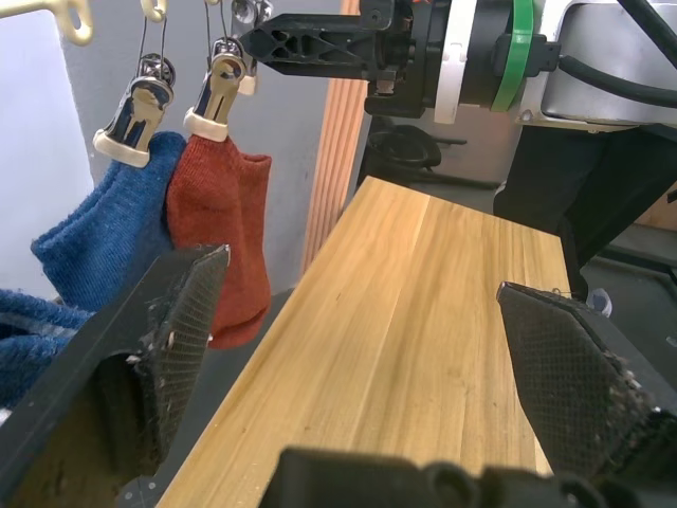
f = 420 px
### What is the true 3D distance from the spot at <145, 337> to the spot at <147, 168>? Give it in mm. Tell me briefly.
125 mm

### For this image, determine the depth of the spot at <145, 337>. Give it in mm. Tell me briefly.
I'd say 62 mm.

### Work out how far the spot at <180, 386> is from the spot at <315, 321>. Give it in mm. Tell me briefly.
It comes to 295 mm.

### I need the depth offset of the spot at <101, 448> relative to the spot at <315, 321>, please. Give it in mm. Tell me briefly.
Roughly -304 mm.

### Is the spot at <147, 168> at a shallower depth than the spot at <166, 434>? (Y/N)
N.

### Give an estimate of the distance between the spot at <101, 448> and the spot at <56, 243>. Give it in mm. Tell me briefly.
I get 124 mm.

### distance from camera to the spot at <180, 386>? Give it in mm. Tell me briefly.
Roughly 73 mm.

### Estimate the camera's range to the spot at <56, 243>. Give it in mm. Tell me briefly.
About 156 mm from the camera.

